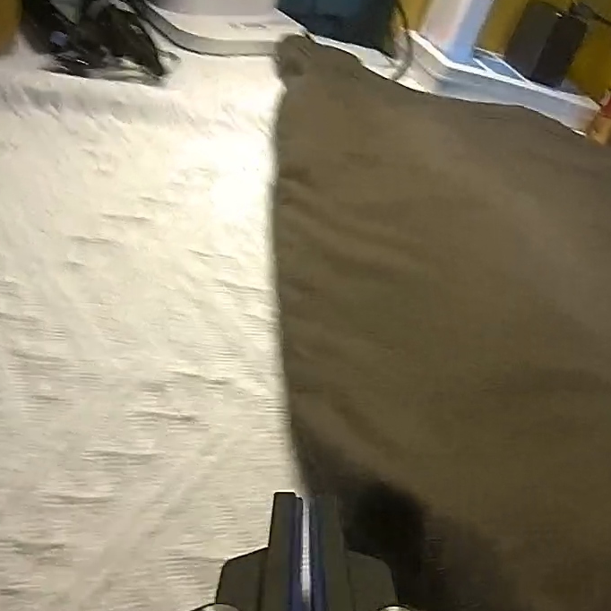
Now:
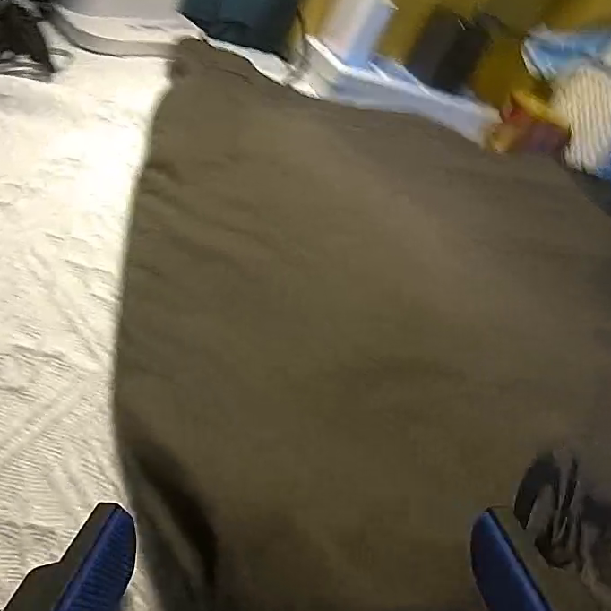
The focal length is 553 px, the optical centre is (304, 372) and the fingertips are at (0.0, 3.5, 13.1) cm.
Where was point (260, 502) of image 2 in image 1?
[445, 517]
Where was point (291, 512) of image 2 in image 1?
[473, 525]
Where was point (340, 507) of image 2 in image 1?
[513, 520]
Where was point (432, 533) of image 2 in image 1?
[591, 542]
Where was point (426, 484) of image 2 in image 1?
[582, 494]
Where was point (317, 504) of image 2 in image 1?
[494, 518]
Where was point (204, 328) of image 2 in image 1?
[370, 347]
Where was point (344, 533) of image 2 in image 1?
[520, 545]
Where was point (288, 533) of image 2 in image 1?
[472, 546]
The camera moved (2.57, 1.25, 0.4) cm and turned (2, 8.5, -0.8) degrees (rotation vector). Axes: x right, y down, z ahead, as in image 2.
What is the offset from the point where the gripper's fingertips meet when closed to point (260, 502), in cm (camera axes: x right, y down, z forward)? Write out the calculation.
Same point in image 1: (445, 517)
Lens distortion: too large to triangulate
Depth ≈ 13.7 cm
Right of the camera = (x - centre x) × depth / focal length = (260 - 304) × 13.7 / 553 = -1.1 cm
Down from the camera = (y - centre y) × depth / focal length = (502 - 372) × 13.7 / 553 = 3.2 cm
Offset = (right, down, depth) - fingertips = (-1.1, 3.2, 13.7) - (0.0, 3.5, 13.1) = (-1.1, -0.3, 0.6) cm
Is that point where the fingertips would close? maybe
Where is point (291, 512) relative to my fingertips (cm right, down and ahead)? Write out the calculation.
Same point in image 1: (473, 525)
Lens distortion: too large to triangulate
Depth ≈ 13.8 cm
Right of the camera = (x - centre x) × depth / focal length = (291 - 304) × 13.8 / 553 = -0.3 cm
Down from the camera = (y - centre y) × depth / focal length = (512 - 372) × 13.8 / 553 = 3.5 cm
Offset = (right, down, depth) - fingertips = (-0.3, 3.5, 13.8) - (0.0, 3.5, 13.1) = (-0.3, 0.0, 0.7) cm
Is that point where the fingertips would close? maybe
